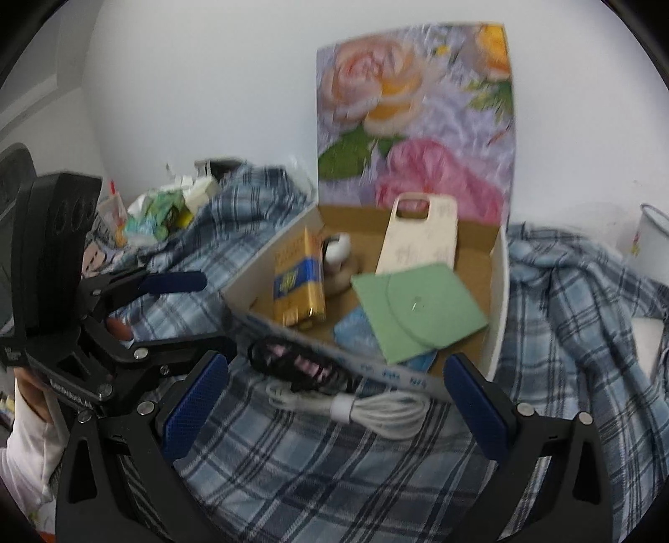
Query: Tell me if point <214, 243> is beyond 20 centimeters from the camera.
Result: yes
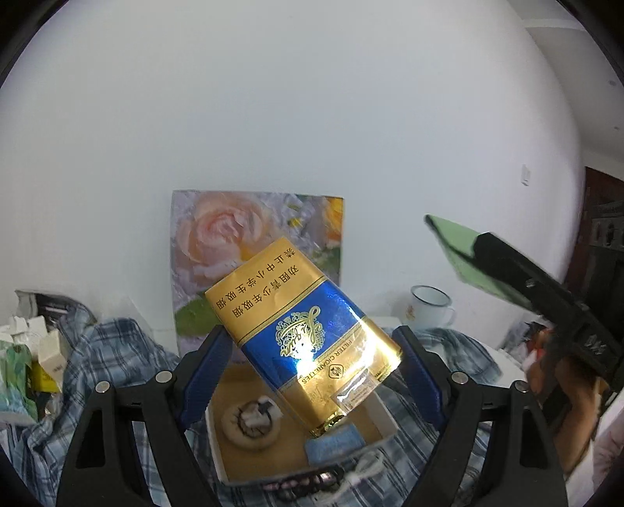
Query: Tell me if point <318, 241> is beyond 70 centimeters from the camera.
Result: no
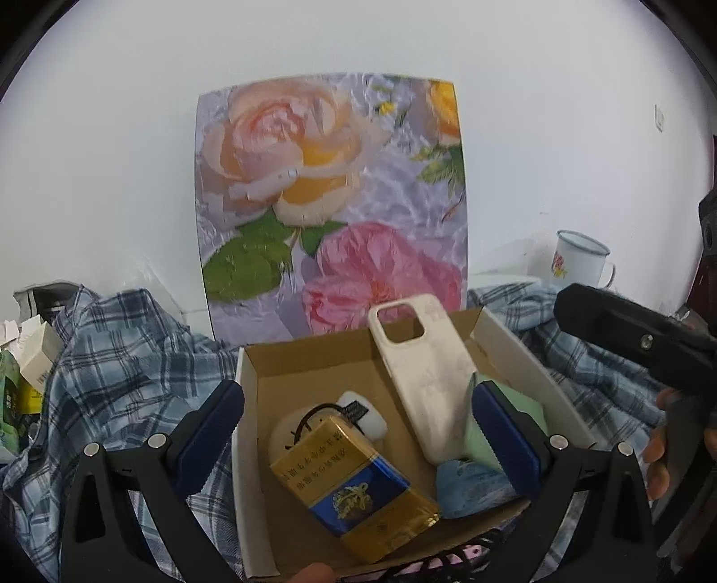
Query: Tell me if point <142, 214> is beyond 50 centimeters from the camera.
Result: no
